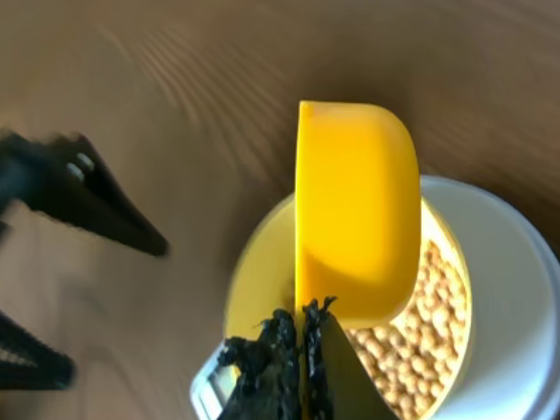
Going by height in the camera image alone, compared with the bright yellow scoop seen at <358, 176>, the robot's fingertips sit lower.
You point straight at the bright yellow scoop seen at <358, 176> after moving 0.7 in right and 1.0 in up.
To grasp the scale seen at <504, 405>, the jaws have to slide right.
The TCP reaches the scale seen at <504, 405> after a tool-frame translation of 3.5 in right, 3.4 in down and 2.4 in forward.
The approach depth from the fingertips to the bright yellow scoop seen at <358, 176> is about 1.5 in.
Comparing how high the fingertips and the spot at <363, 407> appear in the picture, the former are higher.
